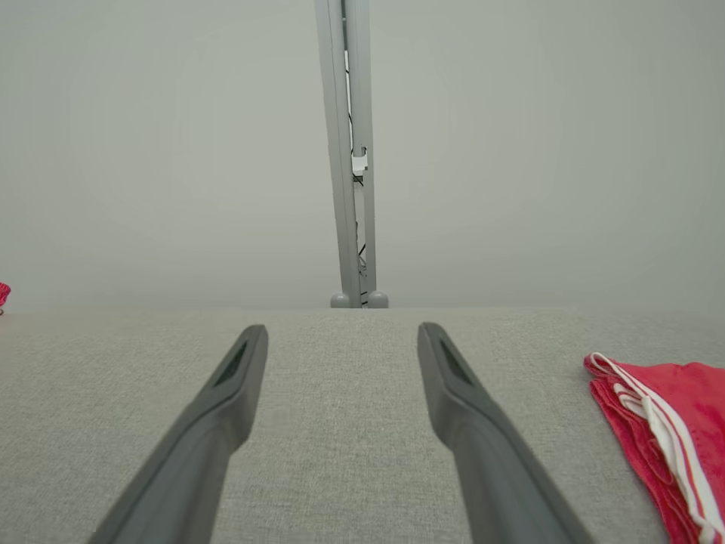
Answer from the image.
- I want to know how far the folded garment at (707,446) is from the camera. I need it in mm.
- 211 millimetres.
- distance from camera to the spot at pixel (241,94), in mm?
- 593 millimetres.
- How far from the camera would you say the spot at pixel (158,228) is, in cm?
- 68.9 centimetres.
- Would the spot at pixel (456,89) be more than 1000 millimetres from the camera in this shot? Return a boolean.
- False
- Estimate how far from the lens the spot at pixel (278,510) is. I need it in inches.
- 7.6 inches.
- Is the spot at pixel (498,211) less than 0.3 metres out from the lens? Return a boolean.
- False
